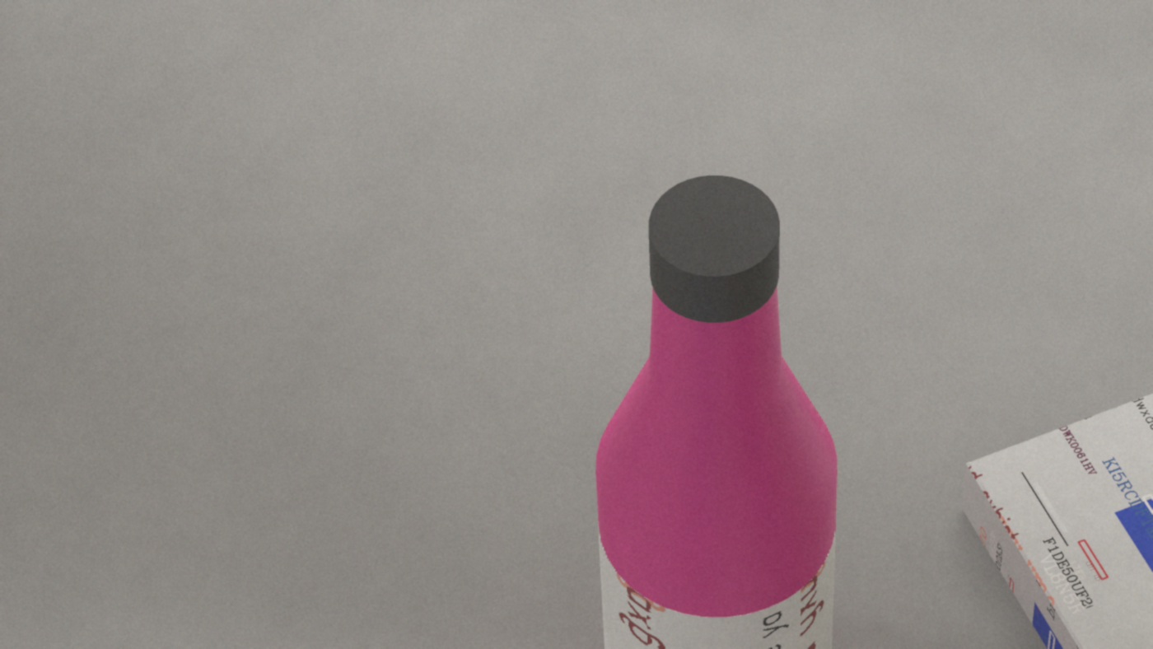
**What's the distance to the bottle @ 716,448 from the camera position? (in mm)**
877mm.

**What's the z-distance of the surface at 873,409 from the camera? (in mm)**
1094mm.

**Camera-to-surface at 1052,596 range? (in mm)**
1022mm.

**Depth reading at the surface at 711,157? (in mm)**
1157mm.

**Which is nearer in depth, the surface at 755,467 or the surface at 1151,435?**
The surface at 755,467.

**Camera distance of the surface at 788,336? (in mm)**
1112mm.

